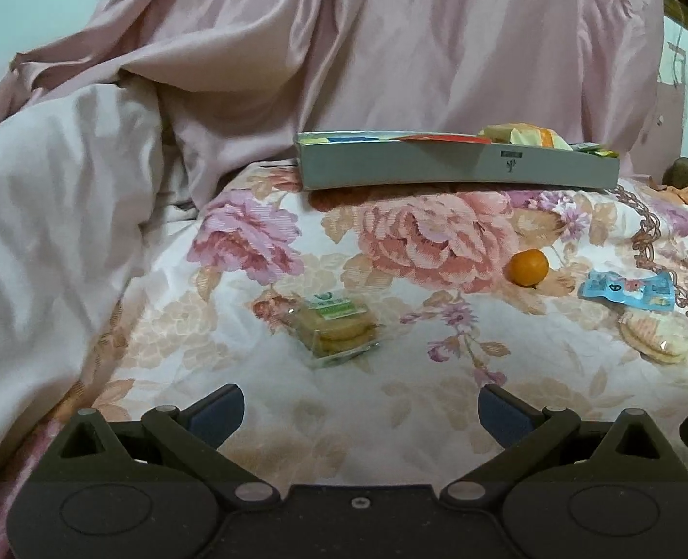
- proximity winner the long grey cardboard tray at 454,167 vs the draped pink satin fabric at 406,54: The long grey cardboard tray
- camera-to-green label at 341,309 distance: 23.9 cm
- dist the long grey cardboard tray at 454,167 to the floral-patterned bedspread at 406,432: 21.5 cm
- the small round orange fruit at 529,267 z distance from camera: 27.7 cm
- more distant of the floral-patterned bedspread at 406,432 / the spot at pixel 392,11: The spot at pixel 392,11
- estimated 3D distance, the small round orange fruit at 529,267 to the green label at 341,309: 16.5 cm
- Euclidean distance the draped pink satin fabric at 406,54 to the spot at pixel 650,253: 48.2 cm
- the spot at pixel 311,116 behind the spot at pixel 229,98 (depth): 15.1 cm
